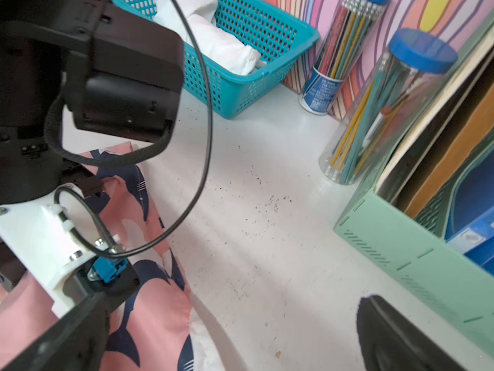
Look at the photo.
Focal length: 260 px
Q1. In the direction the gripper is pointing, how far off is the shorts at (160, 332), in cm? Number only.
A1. 8.8

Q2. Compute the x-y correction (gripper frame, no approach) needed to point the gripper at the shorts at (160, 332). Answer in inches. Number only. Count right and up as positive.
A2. -3.0, -6.0

